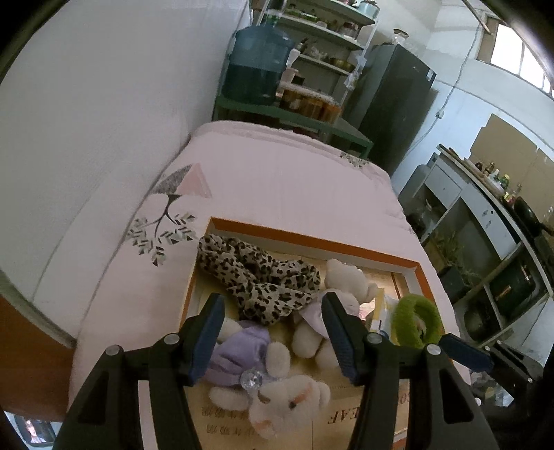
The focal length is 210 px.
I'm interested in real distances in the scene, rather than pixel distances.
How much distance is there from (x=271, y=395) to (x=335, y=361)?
6.6cm

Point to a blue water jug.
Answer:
(256,66)

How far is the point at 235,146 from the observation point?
0.415 meters

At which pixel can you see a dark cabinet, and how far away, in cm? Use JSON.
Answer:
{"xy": [395, 100], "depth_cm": 146.8}

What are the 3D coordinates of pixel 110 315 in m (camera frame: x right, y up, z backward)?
(-0.147, -0.066, -0.140)

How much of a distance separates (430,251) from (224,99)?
1.467m

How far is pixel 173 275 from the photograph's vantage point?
0.617 feet

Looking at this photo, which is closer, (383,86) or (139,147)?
(139,147)

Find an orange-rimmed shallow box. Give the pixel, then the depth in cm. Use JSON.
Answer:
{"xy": [312, 242], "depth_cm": 23.4}

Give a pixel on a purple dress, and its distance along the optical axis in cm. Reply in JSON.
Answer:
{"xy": [241, 353], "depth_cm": 12.4}

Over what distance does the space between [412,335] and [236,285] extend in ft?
0.521

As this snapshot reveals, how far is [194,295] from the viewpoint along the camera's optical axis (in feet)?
0.537

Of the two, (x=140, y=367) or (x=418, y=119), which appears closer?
(x=140, y=367)

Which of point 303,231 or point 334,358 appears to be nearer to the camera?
point 334,358

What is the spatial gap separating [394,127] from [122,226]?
234.6 cm

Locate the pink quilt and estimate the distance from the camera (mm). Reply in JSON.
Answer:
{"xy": [277, 166], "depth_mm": 396}

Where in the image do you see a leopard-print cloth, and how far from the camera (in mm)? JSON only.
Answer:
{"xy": [260, 277], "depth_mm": 188}

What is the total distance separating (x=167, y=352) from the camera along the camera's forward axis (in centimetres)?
6.4

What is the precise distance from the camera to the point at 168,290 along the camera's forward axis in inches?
6.95

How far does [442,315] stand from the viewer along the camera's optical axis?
260mm

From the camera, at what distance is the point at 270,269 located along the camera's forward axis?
19.0 centimetres

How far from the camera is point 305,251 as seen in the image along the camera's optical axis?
242mm

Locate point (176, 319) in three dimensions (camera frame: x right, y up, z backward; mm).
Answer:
(-84, -67, -161)
